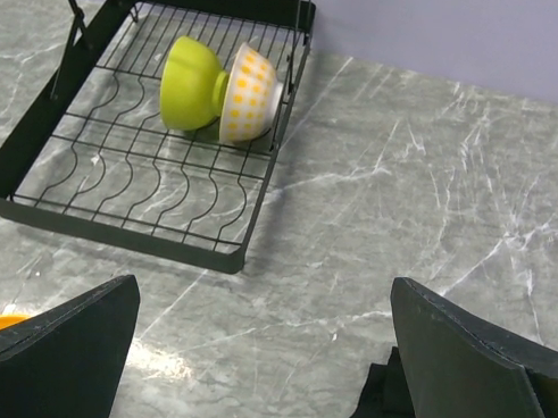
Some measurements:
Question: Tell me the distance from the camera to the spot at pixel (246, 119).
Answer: 50.2 centimetres or so.

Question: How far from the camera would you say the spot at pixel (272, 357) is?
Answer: 44.8 centimetres or so.

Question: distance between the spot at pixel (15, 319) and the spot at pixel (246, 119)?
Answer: It's about 30.3 centimetres.

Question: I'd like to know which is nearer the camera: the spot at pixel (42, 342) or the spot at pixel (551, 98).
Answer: I'd say the spot at pixel (42, 342).

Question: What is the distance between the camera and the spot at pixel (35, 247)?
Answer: 50.0 centimetres, roughly.

